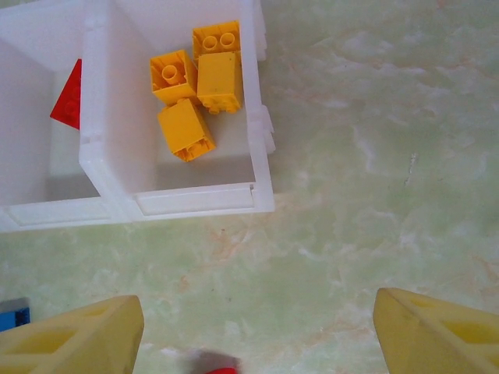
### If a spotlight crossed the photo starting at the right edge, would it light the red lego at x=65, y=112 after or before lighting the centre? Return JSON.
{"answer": "after"}

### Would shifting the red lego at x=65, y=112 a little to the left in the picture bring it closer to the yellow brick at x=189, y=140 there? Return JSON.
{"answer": "no"}

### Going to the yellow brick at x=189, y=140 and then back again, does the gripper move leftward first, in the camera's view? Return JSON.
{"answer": "yes"}

